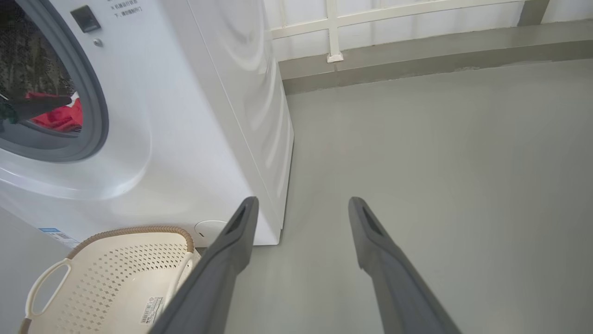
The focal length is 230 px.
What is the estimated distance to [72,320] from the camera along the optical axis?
394 mm

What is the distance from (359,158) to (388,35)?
0.688 m

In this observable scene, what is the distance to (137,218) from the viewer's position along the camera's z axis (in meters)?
0.430

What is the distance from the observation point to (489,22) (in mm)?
906

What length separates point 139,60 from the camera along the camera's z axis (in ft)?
0.715

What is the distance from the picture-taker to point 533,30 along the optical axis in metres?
0.808

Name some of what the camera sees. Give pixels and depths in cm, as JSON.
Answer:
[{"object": "white railing", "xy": [334, 27], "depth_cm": 85.9}, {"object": "basket", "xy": [116, 260], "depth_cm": 47.5}, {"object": "machine", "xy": [194, 116], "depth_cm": 25.8}]

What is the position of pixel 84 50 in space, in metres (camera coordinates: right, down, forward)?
(-0.225, -0.123, 0.233)

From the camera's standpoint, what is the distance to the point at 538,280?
335mm

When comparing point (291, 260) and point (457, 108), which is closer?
point (291, 260)

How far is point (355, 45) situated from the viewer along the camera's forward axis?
99.8 cm

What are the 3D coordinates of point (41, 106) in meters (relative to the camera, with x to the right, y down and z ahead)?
(-0.428, -0.100, 0.363)

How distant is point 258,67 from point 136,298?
53.8cm

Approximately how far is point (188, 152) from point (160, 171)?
0.070 m

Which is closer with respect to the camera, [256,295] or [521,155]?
[256,295]

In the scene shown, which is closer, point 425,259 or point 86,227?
point 425,259

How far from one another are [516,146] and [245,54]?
65.4 centimetres

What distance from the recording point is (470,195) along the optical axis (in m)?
0.470
